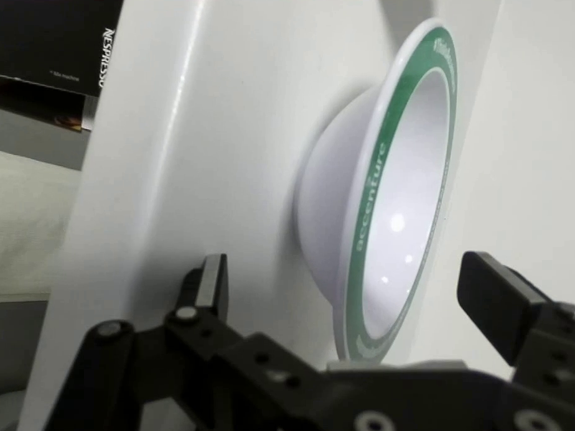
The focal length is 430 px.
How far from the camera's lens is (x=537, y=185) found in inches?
23.62

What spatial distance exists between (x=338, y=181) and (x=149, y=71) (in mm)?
81

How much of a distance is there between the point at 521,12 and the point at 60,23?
629 millimetres

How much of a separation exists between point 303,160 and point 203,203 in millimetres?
70

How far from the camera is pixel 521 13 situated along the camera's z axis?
63.0cm

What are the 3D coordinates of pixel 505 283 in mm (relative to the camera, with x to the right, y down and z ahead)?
(66, 21, 135)

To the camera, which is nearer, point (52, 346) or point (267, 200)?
point (52, 346)

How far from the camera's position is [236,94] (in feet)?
0.48

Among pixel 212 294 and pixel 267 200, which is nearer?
pixel 212 294

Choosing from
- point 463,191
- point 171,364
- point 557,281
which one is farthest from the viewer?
point 463,191

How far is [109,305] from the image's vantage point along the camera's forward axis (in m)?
0.12

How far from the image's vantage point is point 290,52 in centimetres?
17.0

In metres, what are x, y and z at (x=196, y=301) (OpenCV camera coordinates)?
(-0.026, 0.025, 0.121)

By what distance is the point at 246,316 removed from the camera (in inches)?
7.19

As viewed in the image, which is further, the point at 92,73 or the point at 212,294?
the point at 92,73

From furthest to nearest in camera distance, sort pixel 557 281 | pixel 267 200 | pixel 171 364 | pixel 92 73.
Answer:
pixel 557 281, pixel 92 73, pixel 267 200, pixel 171 364

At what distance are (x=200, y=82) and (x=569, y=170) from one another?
1.978ft

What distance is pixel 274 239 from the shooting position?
0.629 feet

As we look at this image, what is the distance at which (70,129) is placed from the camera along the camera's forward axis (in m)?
0.30

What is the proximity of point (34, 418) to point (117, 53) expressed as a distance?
12.3 cm

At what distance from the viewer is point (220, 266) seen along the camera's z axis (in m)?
0.14

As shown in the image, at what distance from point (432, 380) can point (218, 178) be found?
0.09m

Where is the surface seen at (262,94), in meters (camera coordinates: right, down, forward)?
(-0.010, -0.045, 0.159)
